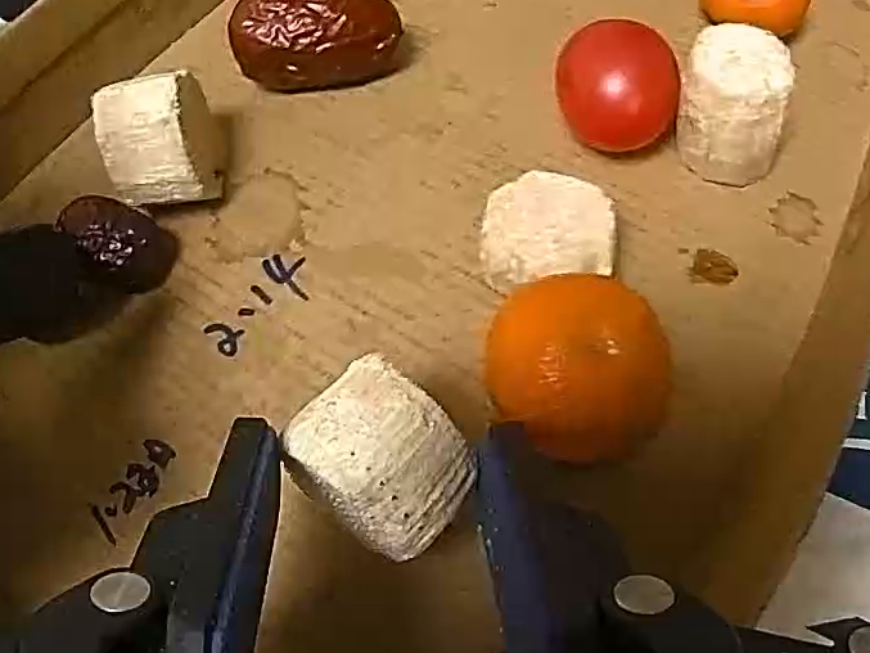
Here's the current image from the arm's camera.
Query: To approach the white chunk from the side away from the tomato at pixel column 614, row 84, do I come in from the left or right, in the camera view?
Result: left
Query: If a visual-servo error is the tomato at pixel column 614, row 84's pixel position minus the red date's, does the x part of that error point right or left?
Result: right
